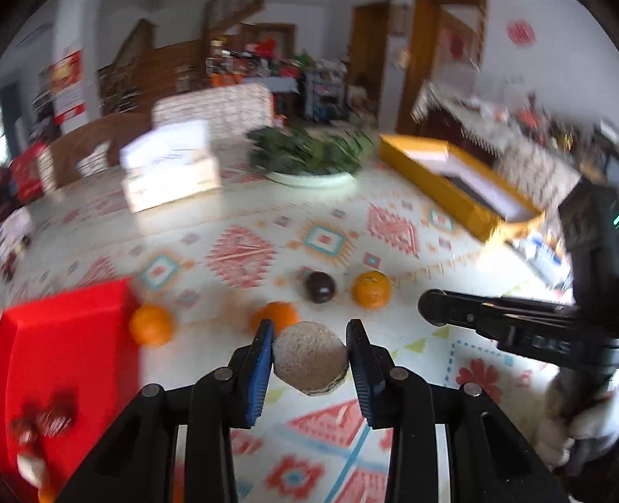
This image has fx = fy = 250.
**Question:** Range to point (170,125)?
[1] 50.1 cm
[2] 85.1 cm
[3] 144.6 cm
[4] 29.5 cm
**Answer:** [4]

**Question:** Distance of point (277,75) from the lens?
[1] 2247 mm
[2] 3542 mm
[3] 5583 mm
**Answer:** [1]

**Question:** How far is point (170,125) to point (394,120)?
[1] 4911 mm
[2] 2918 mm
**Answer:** [2]

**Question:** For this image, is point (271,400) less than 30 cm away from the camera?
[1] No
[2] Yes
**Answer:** [2]

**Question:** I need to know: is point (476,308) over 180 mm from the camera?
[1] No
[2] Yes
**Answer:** [1]

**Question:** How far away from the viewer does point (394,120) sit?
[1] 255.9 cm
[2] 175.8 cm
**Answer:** [1]

